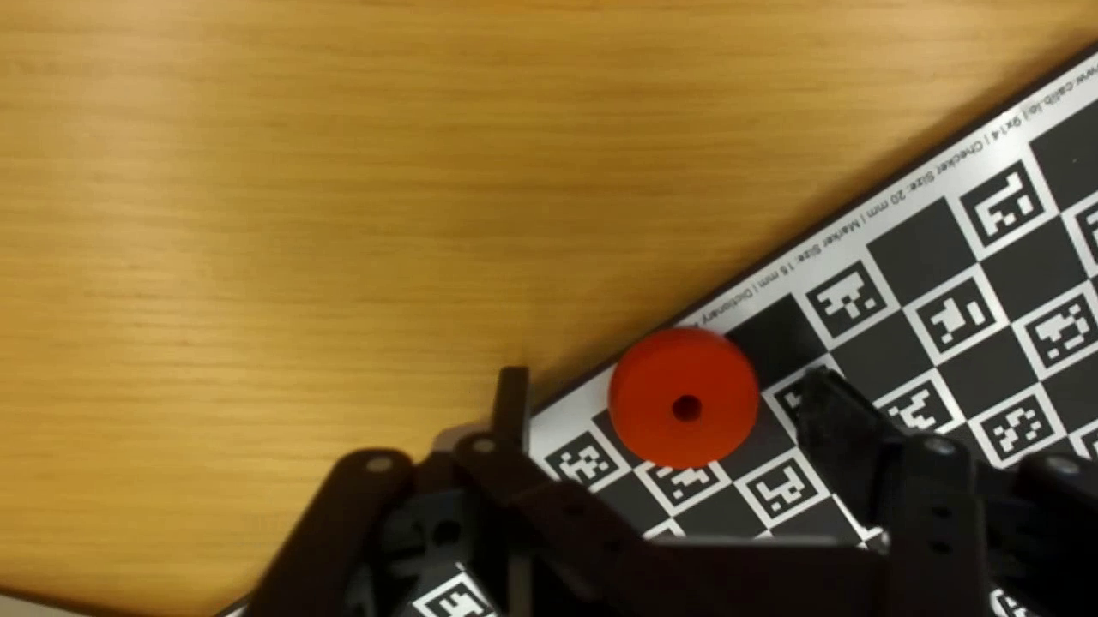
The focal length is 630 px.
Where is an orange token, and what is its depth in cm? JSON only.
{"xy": [684, 386], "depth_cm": 15.2}
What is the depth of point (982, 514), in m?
0.094
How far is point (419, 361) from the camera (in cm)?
16.4
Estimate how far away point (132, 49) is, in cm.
13.3
